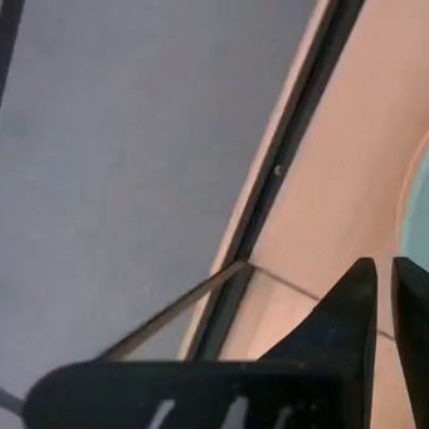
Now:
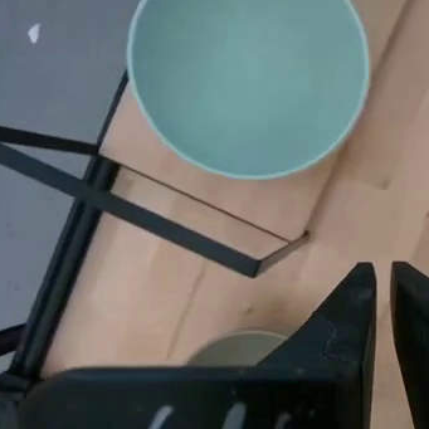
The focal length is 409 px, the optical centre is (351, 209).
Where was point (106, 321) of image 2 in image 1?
out of view
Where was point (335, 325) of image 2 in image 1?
on the gripper
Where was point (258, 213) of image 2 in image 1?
out of view
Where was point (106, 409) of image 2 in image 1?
on the gripper
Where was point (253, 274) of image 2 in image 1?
out of view
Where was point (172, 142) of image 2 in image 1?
out of view
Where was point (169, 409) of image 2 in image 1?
on the gripper
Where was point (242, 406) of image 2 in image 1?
on the gripper
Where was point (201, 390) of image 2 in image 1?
on the gripper
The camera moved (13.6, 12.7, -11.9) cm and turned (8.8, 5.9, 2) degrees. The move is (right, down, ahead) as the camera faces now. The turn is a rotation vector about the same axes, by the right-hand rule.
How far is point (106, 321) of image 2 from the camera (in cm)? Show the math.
Same point in image 1: out of view, so can't triangulate
Estimated depth ≈ 40.7 cm
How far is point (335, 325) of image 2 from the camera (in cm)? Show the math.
Same point in image 1: it moves with the camera, so can't triangulate
Estimated depth ≈ 6.8 cm
